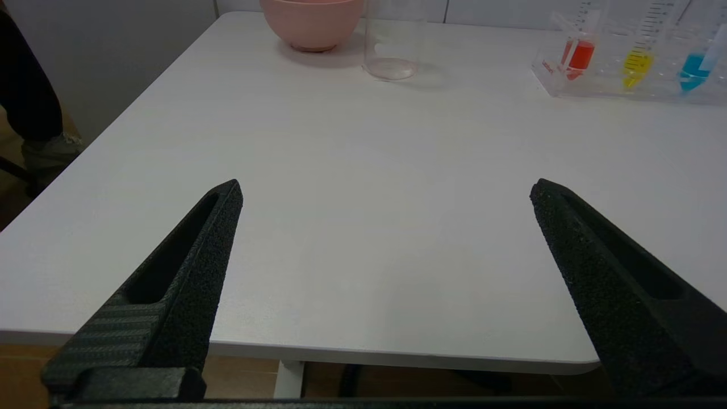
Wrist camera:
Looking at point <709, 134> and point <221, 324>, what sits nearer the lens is point <221, 324>.
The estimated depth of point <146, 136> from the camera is 36 cm.
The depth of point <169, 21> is 67 cm.
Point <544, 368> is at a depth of 22 cm.
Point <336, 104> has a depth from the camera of 42 cm.
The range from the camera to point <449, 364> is 22 cm.
